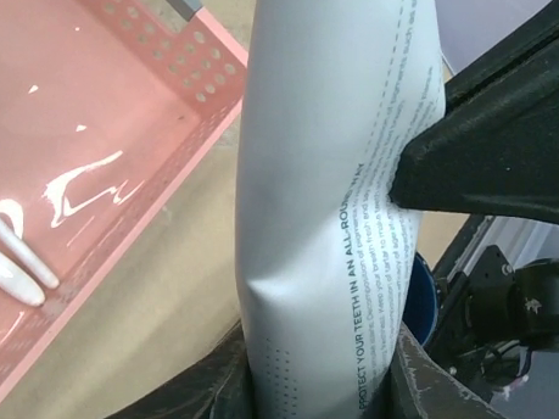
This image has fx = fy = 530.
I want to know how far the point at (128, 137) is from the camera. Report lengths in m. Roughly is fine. 0.42 metres
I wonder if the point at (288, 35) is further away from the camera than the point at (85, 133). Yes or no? No
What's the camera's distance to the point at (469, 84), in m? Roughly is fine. 0.09 metres
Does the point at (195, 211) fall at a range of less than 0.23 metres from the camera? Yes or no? No
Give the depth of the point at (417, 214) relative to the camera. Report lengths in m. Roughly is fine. 0.10 metres
